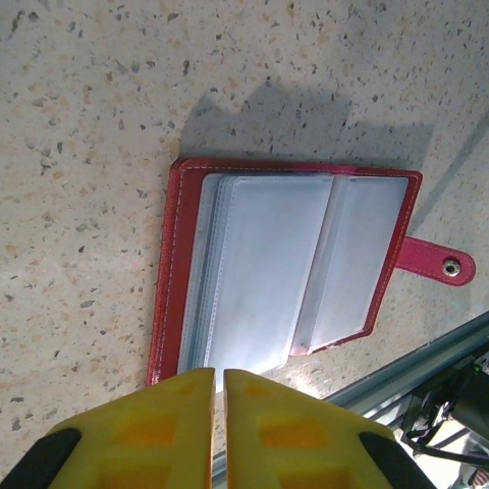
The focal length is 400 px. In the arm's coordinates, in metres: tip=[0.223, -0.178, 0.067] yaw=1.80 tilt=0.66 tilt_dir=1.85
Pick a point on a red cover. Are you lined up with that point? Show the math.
Red cover: at (187, 173)
Going straight down, the gripper lands at: (114, 286)
Offset right in the image ≈ 0.026 m
Offset up in the image ≈ 0.037 m
Image right, in the arm's axes = (cos(yaw), sin(yaw)) = (cos(1.80), sin(1.80)) = (-0.227, 0.974)
Image up, in the arm's axes = (-sin(yaw), cos(yaw)) = (-0.974, -0.227)
Move = offset right × image right + offset up × image up = 0.026 × (-0.227, 0.974) + 0.037 × (-0.974, -0.227) = (-0.042, 0.017) m
New position = tip + move = (0.223, -0.178) + (-0.042, 0.017) = (0.181, -0.161) m
Distance to move = √((-0.042)² + 0.017²) = 0.045 m
Lined up (within 0.02 m)? 0.045 ≥ 0.02, so no
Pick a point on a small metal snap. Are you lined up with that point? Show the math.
Small metal snap: at (450, 265)
Going straight down, the gripper lands at: (114, 286)
Offset right in the image ≈ 0.189 m
Offset up in the image ≈ -0.039 m, ignoring height (the point only appears above the landing spot because of the viewpoint)
Image right, in the arm's axes = (cos(yaw), sin(yaw)) = (cos(1.80), sin(1.80)) = (-0.227, 0.974)
Image up, in the arm's axes = (-sin(yaw), cos(yaw)) = (-0.974, -0.227)
Move = offset right × image right + offset up × image up = 0.189 × (-0.227, 0.974) + (-0.039) × (-0.974, -0.227) = (-0.005, 0.193) m
New position = tip + move = (0.223, -0.178) + (-0.005, 0.193) = (0.218, 0.015) m
Distance to move = √((-0.005)² + 0.193²) = 0.193 m
Lined up (within 0.02 m)? 0.193 ≥ 0.02, so no
